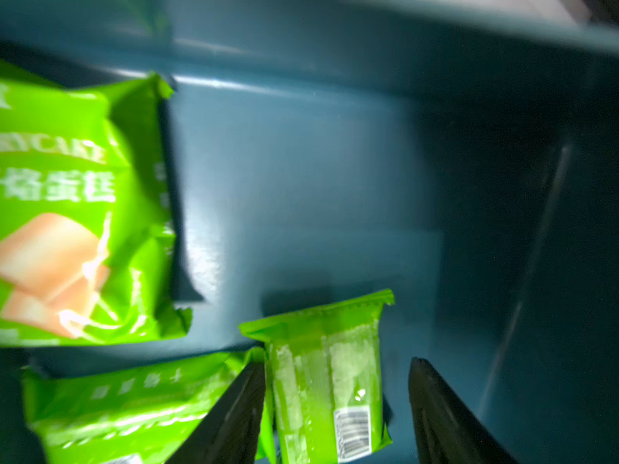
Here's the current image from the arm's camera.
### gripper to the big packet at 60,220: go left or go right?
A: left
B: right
A

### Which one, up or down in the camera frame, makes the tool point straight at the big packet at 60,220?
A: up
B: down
A

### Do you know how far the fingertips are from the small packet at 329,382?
0.6 cm

